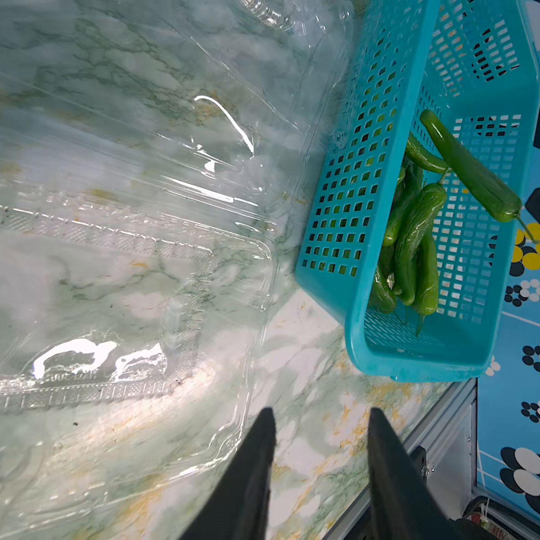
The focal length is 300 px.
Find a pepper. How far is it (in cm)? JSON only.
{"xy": [497, 197], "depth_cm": 22.9}
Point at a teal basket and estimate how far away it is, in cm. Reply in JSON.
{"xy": [446, 57], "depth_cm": 36.7}
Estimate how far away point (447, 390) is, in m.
0.526
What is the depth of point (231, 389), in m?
0.235
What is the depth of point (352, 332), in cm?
17.3
